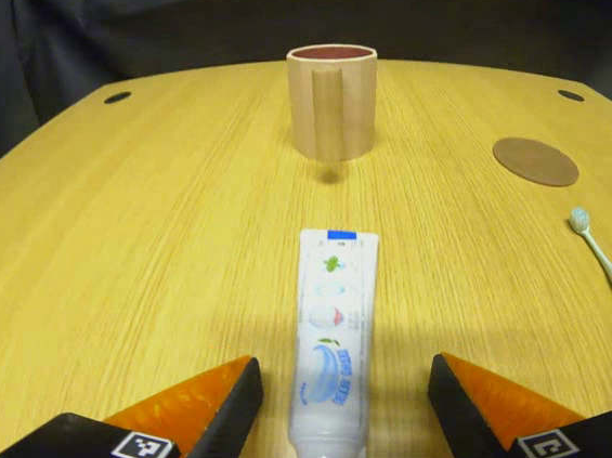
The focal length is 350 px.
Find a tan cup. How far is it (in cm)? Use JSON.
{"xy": [330, 68], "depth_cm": 22.5}
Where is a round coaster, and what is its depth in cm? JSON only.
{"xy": [528, 157], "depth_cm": 30.7}
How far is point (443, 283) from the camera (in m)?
0.195
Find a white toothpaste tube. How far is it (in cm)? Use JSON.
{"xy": [330, 420], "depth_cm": 12.1}
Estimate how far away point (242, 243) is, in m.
0.221
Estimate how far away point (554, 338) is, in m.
0.161
